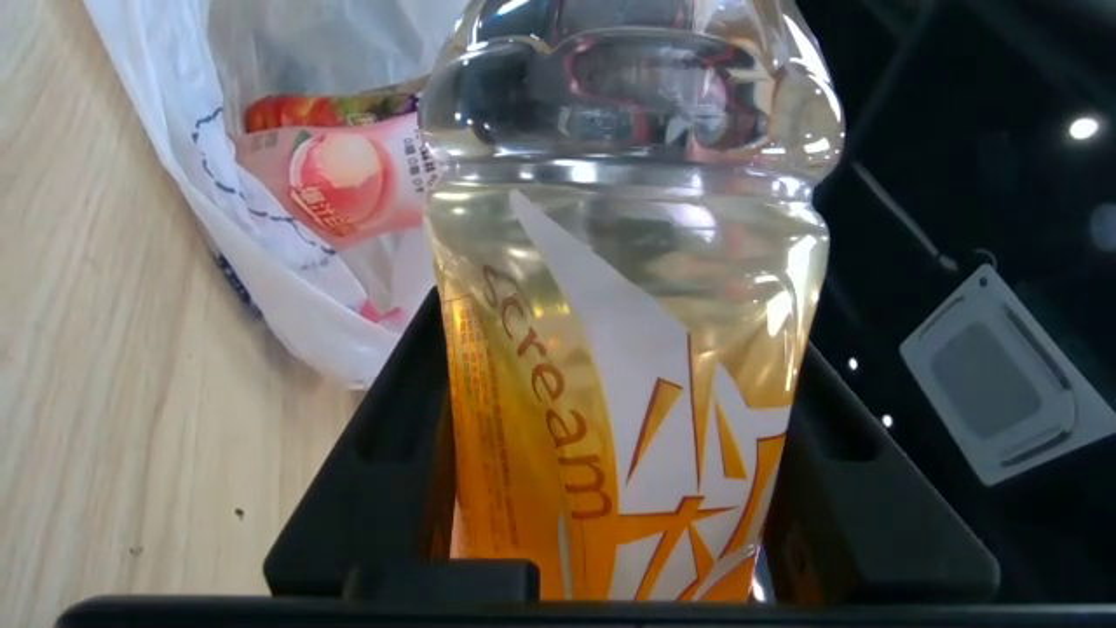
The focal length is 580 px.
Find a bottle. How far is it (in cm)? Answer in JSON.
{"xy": [633, 129], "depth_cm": 7.7}
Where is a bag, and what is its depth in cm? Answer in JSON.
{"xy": [206, 54], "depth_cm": 27.9}
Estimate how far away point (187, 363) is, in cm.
22.8
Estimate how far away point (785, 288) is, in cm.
8.0
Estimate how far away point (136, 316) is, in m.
0.202
